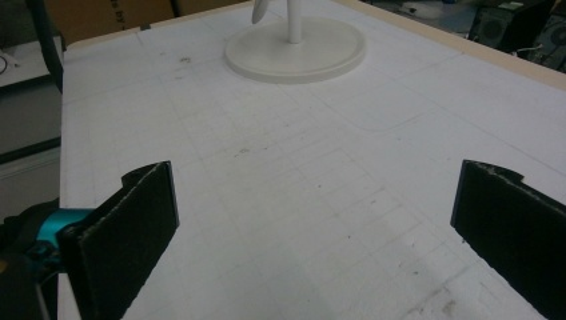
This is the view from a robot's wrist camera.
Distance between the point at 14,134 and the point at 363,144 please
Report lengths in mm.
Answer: 1830
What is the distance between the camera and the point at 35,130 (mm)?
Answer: 1445
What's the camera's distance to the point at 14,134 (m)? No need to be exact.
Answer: 1.43
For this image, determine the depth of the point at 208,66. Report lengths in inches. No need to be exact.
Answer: 16
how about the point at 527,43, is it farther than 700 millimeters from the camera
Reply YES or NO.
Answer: YES.
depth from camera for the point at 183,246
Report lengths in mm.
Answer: 209
